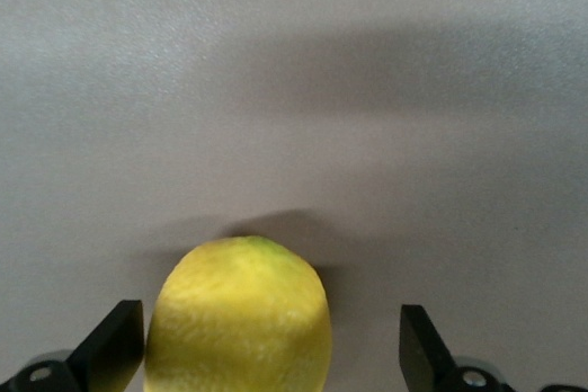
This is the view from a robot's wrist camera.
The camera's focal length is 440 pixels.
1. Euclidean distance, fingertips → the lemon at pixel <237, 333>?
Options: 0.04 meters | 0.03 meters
0.04 meters
